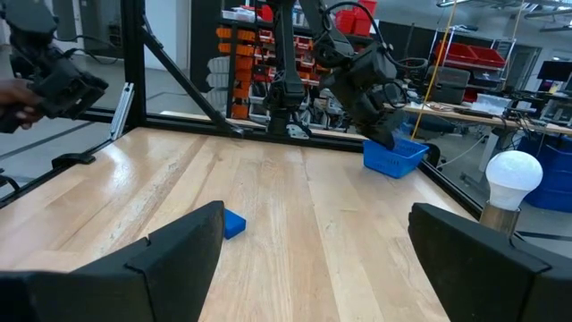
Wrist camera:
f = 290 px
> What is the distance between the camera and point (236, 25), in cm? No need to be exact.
Around 223cm.
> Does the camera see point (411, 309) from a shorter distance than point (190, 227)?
No.
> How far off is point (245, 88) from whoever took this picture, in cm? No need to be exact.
Around 257cm.
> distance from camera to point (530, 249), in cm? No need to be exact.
Around 7cm.
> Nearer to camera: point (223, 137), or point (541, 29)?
Point (223, 137).
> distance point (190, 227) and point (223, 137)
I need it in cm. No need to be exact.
Around 68cm.
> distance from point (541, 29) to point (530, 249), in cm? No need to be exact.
Around 491cm.
